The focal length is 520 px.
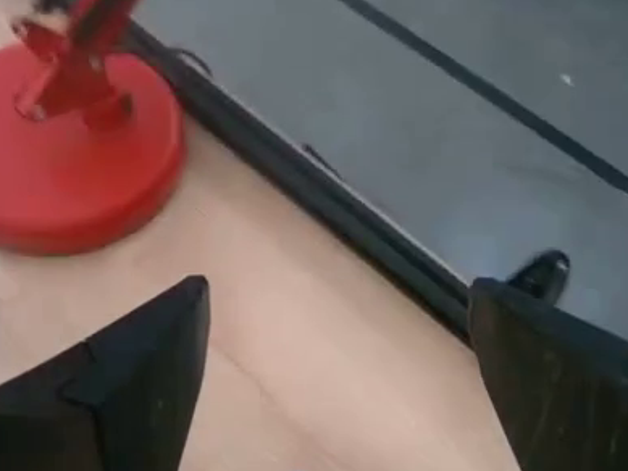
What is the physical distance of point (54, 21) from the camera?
0.791 feet

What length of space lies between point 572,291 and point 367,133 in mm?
700

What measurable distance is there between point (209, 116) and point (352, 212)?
111 mm

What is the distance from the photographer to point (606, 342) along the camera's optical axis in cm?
8.2

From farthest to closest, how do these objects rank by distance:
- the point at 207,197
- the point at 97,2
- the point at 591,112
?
1. the point at 591,112
2. the point at 207,197
3. the point at 97,2

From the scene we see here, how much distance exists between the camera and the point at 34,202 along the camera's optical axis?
268mm

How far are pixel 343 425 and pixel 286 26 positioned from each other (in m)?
1.609

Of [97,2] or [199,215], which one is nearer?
[97,2]

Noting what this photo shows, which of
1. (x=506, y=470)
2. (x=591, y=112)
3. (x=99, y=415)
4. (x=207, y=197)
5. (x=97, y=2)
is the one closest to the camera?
(x=99, y=415)

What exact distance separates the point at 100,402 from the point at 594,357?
0.066 meters

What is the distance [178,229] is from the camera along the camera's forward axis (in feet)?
1.012

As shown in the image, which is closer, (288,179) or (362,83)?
(288,179)

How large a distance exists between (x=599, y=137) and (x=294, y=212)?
1.730 meters

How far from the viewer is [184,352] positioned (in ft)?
0.305

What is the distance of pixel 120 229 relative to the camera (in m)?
0.289

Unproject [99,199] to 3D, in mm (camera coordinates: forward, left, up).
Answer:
(277, 116, 20)

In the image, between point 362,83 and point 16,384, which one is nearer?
point 16,384

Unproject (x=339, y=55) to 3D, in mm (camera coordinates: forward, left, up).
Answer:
(1665, -79, 571)

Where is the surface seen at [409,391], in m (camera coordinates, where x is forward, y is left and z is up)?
(0.293, -0.052, -0.085)

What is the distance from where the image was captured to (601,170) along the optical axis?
1688 millimetres

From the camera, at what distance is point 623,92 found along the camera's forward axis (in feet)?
6.224

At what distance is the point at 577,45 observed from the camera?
1.964 meters

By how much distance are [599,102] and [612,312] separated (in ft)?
2.639
